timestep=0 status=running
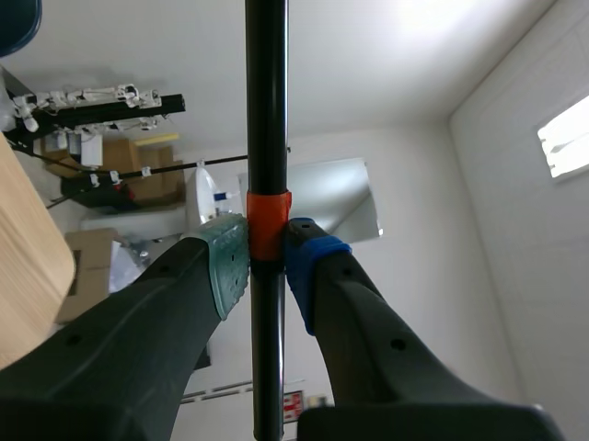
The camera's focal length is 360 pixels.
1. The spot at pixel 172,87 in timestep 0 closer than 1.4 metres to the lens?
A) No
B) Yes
A)
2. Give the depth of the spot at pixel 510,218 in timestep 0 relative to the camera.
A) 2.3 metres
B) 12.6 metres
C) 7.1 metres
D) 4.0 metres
A)
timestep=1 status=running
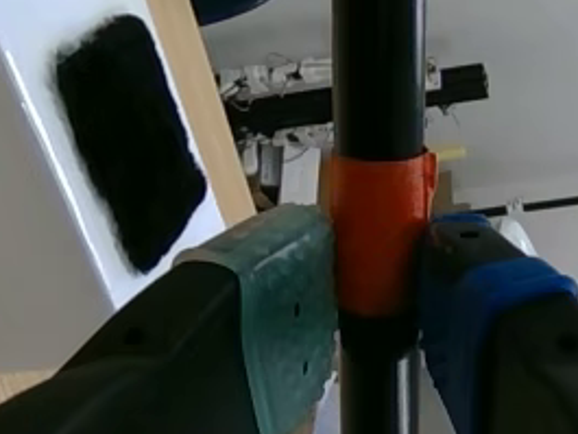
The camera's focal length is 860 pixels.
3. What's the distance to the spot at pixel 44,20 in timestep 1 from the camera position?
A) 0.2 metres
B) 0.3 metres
B)
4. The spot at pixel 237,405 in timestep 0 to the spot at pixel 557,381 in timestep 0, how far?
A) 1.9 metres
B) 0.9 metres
A)
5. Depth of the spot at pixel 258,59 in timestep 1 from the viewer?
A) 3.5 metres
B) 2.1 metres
B)
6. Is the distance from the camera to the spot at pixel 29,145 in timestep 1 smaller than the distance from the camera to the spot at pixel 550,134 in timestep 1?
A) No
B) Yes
B)
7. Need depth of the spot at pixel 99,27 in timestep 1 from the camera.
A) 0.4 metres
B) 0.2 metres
A)
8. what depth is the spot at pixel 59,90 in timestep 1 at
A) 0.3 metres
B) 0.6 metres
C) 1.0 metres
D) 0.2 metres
A)
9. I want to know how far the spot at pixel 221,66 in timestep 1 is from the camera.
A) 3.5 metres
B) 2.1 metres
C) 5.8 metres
B)
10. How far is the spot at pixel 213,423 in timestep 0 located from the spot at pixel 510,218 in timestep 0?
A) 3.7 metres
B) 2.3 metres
B)
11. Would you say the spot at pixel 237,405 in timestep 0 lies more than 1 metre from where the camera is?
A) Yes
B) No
A)
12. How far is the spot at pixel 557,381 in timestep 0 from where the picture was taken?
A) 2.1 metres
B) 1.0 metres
A)
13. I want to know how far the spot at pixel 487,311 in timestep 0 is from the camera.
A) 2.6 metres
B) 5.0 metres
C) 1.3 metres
A)
